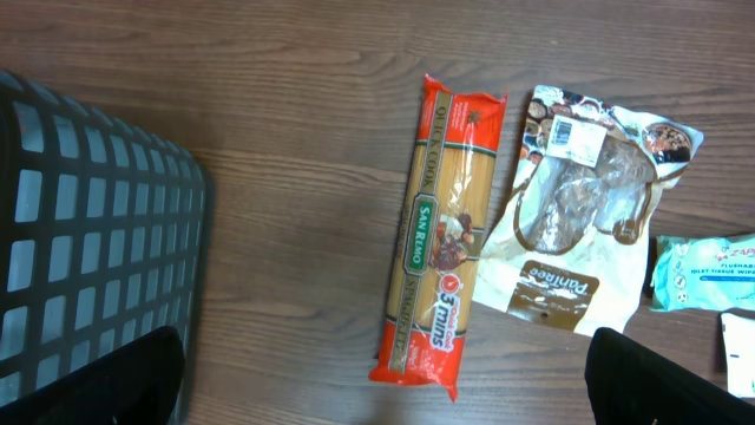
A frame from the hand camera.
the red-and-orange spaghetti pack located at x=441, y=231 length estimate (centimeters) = 28.5
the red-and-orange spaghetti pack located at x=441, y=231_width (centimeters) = 8.1
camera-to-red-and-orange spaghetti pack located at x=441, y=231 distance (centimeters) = 36.8
